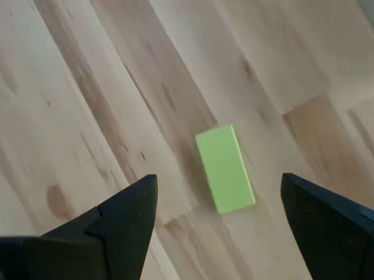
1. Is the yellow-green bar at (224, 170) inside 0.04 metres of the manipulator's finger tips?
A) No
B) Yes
A)
